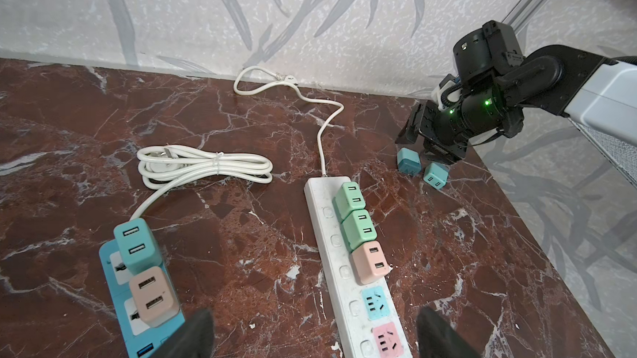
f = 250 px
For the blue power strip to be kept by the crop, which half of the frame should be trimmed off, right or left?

right

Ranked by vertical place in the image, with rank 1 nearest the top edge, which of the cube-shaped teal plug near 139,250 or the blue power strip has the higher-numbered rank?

the blue power strip

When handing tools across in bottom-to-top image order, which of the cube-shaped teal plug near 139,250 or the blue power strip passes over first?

the blue power strip

